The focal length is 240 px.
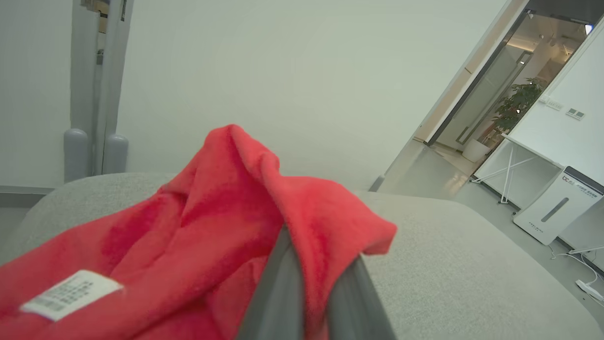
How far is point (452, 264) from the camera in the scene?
1.347 ft

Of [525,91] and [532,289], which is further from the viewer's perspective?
[525,91]

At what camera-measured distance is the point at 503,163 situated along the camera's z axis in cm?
299.8

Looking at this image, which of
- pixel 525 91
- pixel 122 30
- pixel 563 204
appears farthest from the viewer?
pixel 525 91

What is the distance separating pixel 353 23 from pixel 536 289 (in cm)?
72.4

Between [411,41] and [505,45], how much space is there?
3865mm

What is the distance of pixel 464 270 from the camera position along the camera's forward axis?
41.3 centimetres

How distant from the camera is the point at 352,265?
6.8 centimetres

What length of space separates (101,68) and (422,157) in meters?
3.414

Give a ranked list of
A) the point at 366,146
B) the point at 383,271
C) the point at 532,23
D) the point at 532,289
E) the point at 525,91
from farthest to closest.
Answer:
the point at 525,91
the point at 532,23
the point at 366,146
the point at 532,289
the point at 383,271

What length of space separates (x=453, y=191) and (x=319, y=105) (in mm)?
2418

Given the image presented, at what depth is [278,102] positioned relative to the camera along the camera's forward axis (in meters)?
0.627

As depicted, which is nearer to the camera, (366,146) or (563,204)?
(366,146)

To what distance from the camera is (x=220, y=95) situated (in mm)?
554

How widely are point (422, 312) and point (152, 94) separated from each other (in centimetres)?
59.6

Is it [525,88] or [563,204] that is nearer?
[563,204]

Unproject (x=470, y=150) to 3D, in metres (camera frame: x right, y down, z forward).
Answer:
(3.008, -0.346, 4.216)

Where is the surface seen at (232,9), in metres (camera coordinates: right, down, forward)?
(-0.135, -0.311, 0.464)

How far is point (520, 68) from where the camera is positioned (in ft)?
11.628

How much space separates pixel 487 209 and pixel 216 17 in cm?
304.0

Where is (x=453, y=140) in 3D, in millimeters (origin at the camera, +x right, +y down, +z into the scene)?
(2604, -511, 4083)

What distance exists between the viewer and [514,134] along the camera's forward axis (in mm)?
2872

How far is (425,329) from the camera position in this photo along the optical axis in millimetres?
265
